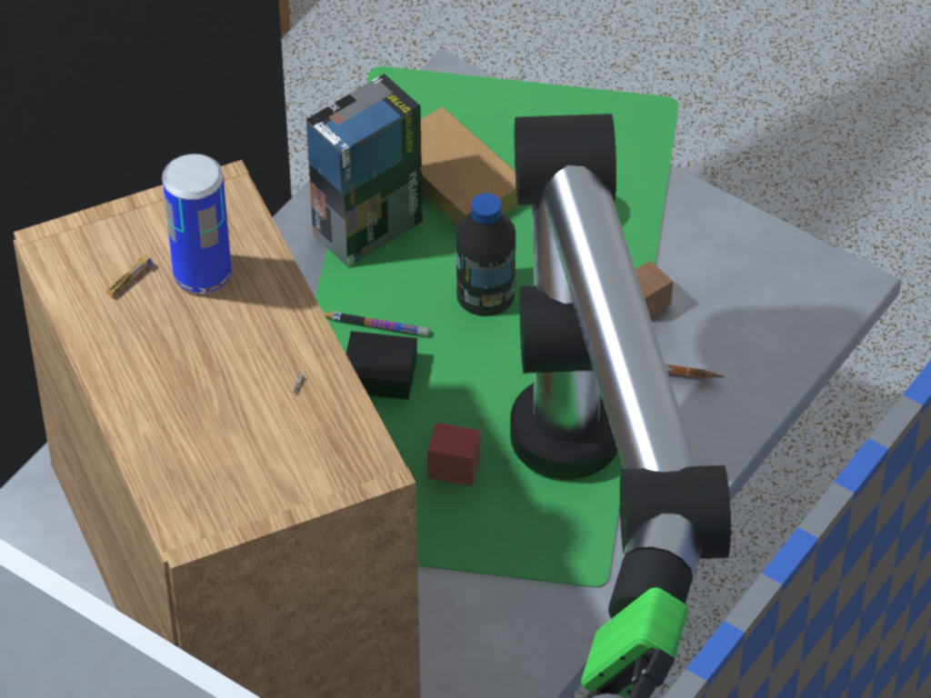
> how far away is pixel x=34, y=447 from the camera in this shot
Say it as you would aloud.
Twelve feet.
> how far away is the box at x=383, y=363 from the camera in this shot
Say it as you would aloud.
Ten feet.
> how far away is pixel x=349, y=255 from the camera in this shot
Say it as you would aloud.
Eleven feet.
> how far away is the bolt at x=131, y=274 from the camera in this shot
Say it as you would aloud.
Nine feet.
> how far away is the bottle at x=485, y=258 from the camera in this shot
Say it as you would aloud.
Ten feet.
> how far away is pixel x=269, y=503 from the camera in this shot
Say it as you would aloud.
Nine feet.
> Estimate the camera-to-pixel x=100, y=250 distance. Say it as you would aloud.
Nine feet.
